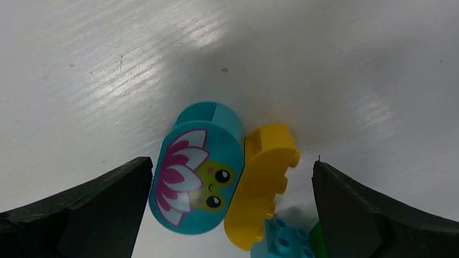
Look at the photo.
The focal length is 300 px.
To get to the yellow brick at column 261, row 184, does the teal square brick at column 299, row 256 need to travel up or down in the frame? -> up
Should the teal square brick at column 299, row 256 go left or right if it is to be horizontally centred in this photo? -> left
Which way along the left-right axis of the frame is the hand from the yellow brick at column 261, row 184? -> left
